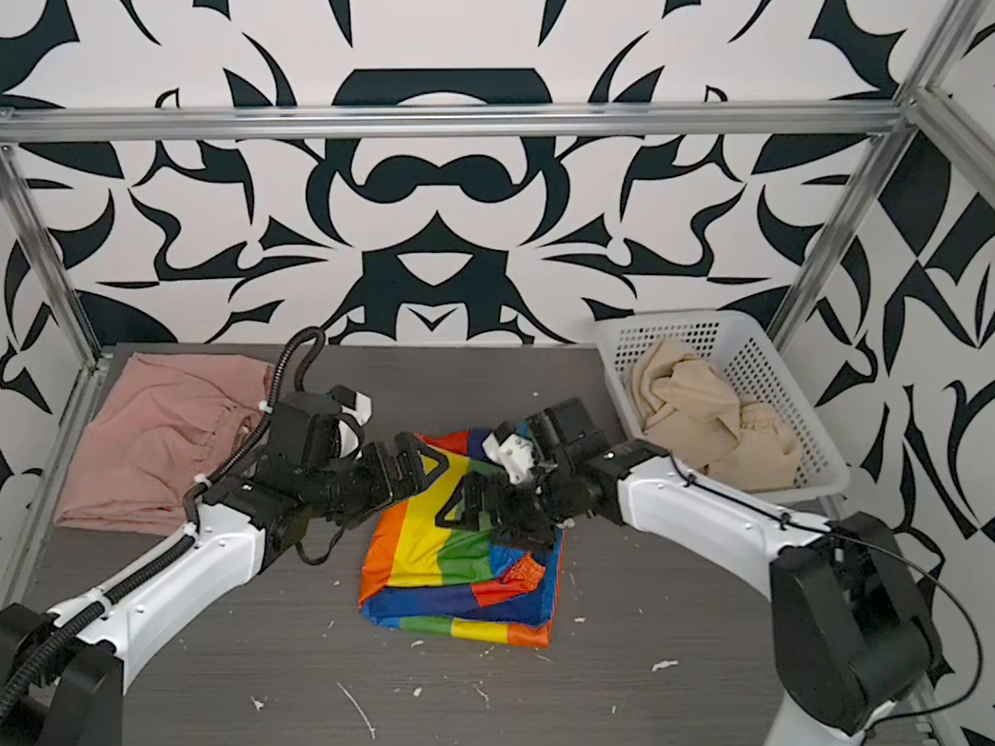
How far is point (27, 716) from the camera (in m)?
0.460
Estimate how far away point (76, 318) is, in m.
1.206
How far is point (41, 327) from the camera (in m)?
1.155
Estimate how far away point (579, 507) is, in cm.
71.8
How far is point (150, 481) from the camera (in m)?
1.019
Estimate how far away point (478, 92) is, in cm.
94.6
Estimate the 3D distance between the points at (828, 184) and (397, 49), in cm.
65.7
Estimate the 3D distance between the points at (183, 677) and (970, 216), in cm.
110.9
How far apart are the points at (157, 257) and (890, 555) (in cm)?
103.6
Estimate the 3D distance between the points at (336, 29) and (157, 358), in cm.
59.3
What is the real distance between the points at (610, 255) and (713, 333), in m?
0.212
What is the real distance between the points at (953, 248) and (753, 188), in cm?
27.2
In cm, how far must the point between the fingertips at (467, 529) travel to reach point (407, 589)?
10.7
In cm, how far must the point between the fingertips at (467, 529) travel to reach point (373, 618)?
16.7
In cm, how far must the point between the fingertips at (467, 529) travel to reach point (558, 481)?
16.8
